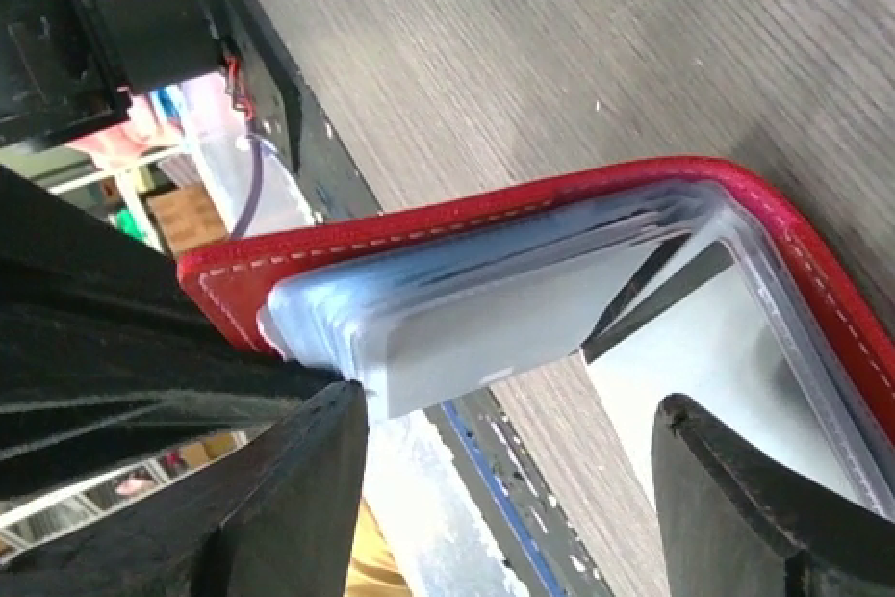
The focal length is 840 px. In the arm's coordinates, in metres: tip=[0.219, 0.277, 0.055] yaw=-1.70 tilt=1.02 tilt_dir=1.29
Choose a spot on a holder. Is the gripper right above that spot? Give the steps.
Holder: pixel (892, 389)
Going straight down, the gripper lands at: (670, 328)
Gap right in the image ≈ 0.043 m
Gap up in the image ≈ 0.020 m (as if seen from straight overhead; perspective puts the point's pixel below the landing spot)
Image right, in the arm's axes = (cos(yaw), sin(yaw)) = (cos(-1.70), sin(-1.70)) = (-0.129, -0.992)
Image up, in the arm's axes = (-sin(yaw), cos(yaw)) = (0.992, -0.129)
Move = gap right × image right + gap up × image up = 0.043 × (-0.129, -0.992) + 0.020 × (0.992, -0.129) = (0.014, -0.045) m
Target = tip + move = (0.219, 0.277) + (0.014, -0.045) = (0.233, 0.232) m
Length of the move = √(0.014² + (-0.045)²) = 0.047 m
Lined up (within 0.02 m)? 0.047 ≥ 0.02, so no
